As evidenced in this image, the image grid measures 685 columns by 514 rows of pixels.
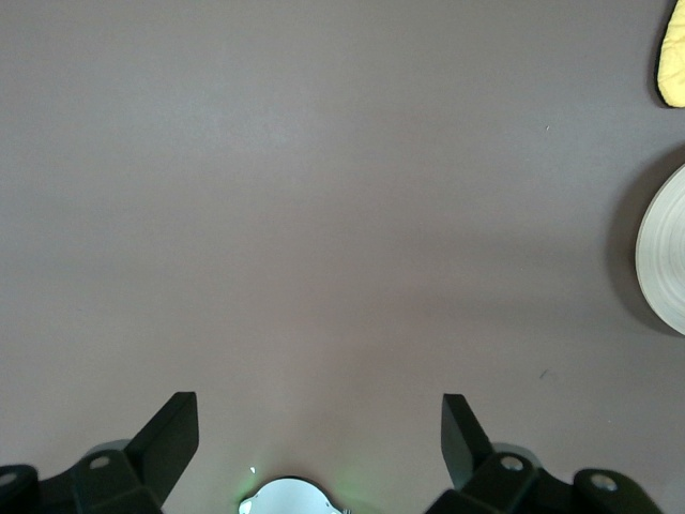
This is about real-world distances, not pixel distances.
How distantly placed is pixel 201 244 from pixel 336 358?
0.920ft

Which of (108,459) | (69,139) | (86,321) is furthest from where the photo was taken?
(86,321)

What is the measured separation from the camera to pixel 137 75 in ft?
1.971

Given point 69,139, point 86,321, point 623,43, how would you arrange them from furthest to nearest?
point 86,321
point 69,139
point 623,43

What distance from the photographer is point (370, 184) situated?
2.009 feet

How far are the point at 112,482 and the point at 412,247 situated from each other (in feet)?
1.837

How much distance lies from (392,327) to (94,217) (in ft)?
1.642

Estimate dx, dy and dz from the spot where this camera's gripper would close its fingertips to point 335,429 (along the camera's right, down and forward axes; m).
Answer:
(-0.007, 0.223, 0.538)

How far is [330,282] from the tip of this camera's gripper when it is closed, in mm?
485

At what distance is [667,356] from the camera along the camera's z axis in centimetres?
64.2

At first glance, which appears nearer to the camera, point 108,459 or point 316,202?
point 108,459

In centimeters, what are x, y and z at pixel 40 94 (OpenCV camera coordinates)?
(-45.7, -24.9, 61.4)

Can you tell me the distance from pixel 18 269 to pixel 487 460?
2.651ft

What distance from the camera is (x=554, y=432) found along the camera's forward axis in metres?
0.680

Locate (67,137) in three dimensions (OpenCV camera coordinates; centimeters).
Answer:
(-42.3, -18.9, 62.5)

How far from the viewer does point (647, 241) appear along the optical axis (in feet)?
1.903

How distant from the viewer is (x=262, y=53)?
58.4 centimetres

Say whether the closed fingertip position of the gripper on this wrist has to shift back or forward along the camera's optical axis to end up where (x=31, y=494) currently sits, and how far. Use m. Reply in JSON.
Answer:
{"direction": "back", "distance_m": 0.067}

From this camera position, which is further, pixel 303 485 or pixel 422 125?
pixel 303 485

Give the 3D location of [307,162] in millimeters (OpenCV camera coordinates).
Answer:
(-56, -146, 611)

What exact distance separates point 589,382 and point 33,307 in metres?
0.920

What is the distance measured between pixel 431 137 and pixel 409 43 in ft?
0.429

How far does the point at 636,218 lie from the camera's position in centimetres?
60.3

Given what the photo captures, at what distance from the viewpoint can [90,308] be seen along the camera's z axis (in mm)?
682

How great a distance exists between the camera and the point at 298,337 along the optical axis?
671 mm

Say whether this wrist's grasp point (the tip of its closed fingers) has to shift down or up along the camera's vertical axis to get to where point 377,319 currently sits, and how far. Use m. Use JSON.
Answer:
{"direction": "down", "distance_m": 0.029}

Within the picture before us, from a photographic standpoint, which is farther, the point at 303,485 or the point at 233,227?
the point at 303,485
